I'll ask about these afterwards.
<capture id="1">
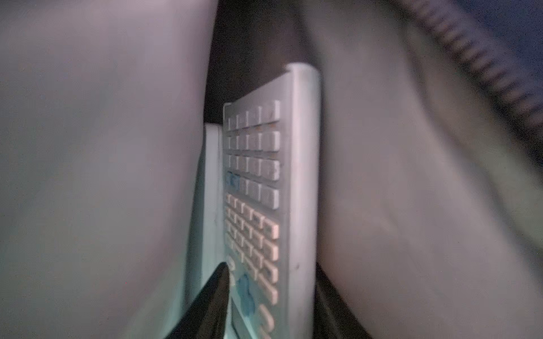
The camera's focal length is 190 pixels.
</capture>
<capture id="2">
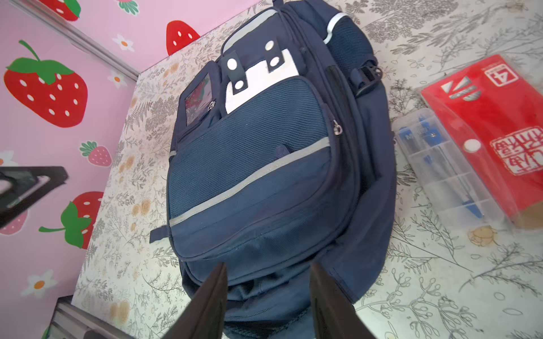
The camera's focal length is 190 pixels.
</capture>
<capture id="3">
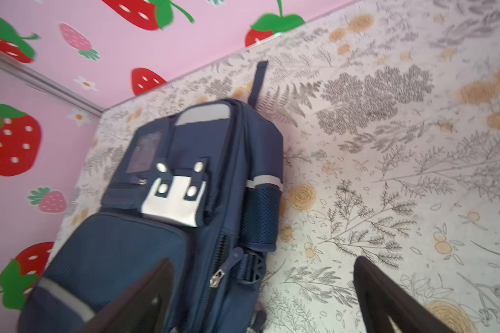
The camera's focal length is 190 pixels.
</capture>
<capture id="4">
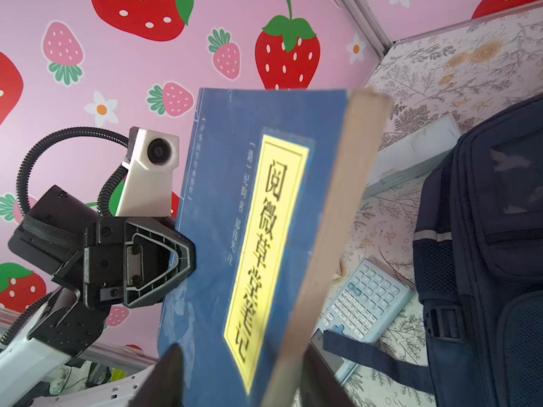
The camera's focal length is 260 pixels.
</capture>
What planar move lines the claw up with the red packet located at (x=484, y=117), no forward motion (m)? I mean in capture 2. Right: 0.233 m, up: 0.039 m
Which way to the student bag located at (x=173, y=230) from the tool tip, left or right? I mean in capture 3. Left
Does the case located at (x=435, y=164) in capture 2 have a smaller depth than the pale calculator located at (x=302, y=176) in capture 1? Nope
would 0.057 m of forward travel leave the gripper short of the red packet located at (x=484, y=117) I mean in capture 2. Yep
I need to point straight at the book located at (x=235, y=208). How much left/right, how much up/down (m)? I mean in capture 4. Left: 0.001 m, up: 0.035 m
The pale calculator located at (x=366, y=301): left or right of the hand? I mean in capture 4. Right
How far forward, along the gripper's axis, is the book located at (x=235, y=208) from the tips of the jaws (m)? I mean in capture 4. 0.045 m
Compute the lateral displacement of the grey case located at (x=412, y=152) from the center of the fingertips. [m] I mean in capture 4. Right: 0.269 m
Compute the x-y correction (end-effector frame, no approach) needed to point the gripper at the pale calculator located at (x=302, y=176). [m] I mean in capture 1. Right: 0.013 m, up: 0.054 m
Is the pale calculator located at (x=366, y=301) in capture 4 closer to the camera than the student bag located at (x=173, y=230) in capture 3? Nope
